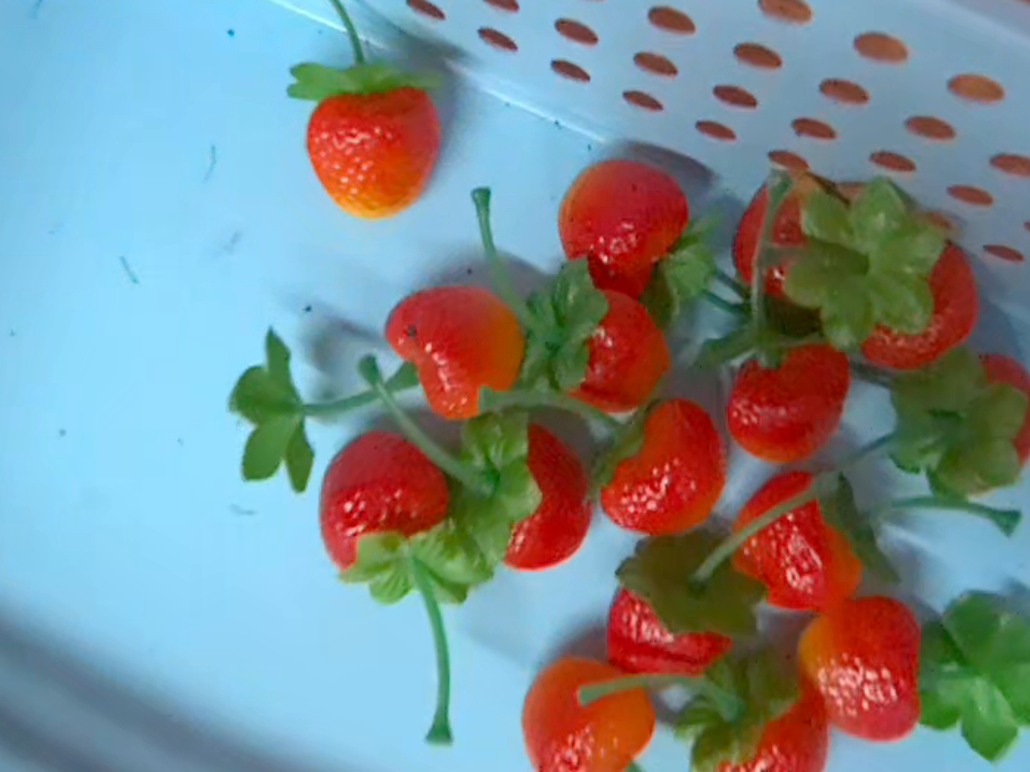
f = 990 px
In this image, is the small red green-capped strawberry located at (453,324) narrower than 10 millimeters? No.
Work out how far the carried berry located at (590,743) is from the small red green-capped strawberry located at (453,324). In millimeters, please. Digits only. 77
